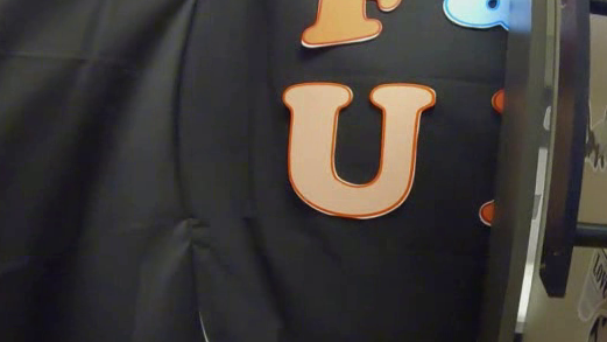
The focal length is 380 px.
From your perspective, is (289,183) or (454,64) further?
(289,183)

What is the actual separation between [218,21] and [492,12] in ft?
2.16

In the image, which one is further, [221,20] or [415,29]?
[221,20]

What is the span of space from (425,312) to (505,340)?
1.405 feet

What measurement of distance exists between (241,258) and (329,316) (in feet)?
0.84

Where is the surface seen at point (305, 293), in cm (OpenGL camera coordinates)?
(-0.8, -31.7, -83.5)

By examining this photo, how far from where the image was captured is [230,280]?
0.87m

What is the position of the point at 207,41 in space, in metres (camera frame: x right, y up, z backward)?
(-0.272, 0.366, -0.891)

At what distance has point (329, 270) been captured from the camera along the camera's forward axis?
80.5 centimetres

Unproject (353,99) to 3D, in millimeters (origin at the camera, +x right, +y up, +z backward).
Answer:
(97, 168, -765)

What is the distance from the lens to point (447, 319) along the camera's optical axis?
699 millimetres

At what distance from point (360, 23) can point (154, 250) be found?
0.73 m

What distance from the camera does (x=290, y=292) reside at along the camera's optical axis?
851 millimetres

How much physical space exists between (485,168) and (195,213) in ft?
2.18

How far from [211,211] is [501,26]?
31.11 inches

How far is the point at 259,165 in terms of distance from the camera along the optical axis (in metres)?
0.87

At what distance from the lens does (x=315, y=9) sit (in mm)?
817

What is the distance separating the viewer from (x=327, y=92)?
78.0 cm

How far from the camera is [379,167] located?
0.74m

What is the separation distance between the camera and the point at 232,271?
0.87m

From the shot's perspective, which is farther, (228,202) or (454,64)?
(228,202)
